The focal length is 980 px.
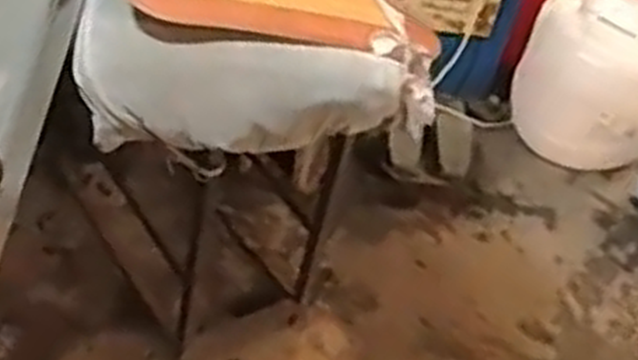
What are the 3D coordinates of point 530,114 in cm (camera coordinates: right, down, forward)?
(48.7, -15.3, 232.4)

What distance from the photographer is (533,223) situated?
2266 millimetres

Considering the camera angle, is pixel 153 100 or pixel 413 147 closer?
pixel 153 100

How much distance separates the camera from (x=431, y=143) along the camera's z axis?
2.303 meters

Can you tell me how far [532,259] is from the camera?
218.8 cm

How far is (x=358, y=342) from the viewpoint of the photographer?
197.2 cm

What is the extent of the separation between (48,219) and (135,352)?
0.484m

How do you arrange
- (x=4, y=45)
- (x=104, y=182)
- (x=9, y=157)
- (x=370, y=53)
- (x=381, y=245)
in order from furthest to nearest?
(x=104, y=182) > (x=381, y=245) > (x=4, y=45) > (x=370, y=53) > (x=9, y=157)

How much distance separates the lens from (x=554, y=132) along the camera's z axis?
2241 mm

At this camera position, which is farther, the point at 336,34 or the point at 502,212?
the point at 502,212

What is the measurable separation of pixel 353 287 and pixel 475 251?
1.045 ft

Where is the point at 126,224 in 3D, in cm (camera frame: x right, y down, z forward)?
(-41.1, 9.6, 206.6)

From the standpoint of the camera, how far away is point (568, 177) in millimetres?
2400

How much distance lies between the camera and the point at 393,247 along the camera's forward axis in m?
2.202

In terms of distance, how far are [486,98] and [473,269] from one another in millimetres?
498

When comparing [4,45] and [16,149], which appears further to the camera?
[4,45]

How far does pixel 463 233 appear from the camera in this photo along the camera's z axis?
223.3cm

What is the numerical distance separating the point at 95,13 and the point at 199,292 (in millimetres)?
789

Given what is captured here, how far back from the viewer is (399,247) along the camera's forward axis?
2.199 m

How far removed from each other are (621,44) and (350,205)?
704 millimetres

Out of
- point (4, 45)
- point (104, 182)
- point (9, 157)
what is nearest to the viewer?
point (9, 157)

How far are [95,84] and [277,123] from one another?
255 mm

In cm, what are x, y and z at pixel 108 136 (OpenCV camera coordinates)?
(-28.9, -5.9, 132.2)
